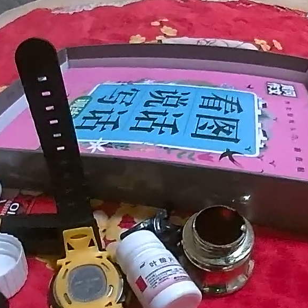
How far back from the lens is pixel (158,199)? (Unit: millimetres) 200 mm
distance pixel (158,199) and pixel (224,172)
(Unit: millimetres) 48 mm
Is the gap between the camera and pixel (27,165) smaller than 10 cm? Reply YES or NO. NO
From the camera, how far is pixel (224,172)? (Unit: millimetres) 174 mm
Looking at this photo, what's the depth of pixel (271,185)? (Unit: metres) 0.170 m
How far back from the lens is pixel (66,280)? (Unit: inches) 6.1 in
